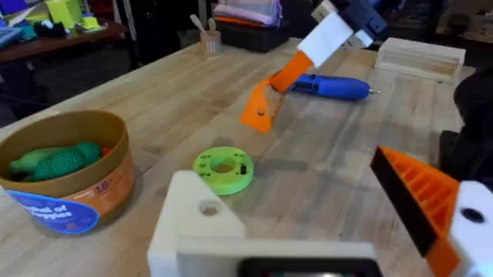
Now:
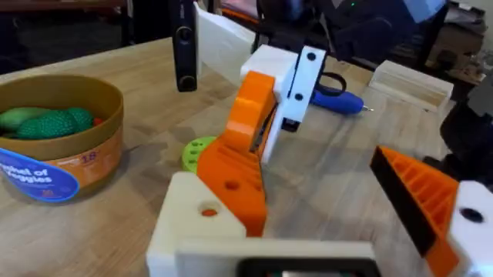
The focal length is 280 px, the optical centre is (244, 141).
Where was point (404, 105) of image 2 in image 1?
[415, 80]
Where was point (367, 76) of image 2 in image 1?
[371, 58]
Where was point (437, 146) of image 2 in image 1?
[455, 118]
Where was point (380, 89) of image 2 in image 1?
[387, 69]
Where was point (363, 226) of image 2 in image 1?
[383, 214]
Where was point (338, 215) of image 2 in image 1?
[355, 206]
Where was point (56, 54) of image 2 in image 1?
[72, 88]
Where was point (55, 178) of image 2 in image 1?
[74, 211]
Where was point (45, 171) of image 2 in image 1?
[63, 206]
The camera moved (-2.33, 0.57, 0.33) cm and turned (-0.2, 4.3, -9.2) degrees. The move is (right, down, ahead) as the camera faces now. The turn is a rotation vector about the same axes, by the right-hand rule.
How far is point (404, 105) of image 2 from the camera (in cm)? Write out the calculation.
Match in image 1: (415, 80)
Lens distortion: small
Corrected for the turn = (415, 80) rotated by (0.2, -4.3, 9.2) degrees = (395, 107)
Disparity in x = 395 - 404 = -9 px, too small to triangulate
Depth by eye ≈ 71.6 cm
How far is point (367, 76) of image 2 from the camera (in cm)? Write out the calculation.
Match in image 1: (371, 58)
Lens distortion: small
Corrected for the turn = (371, 58) rotated by (0.2, -4.3, 9.2) degrees = (358, 79)
Disparity in x = 358 - 367 = -9 px, too small to triangulate
Depth by eye ≈ 83.6 cm
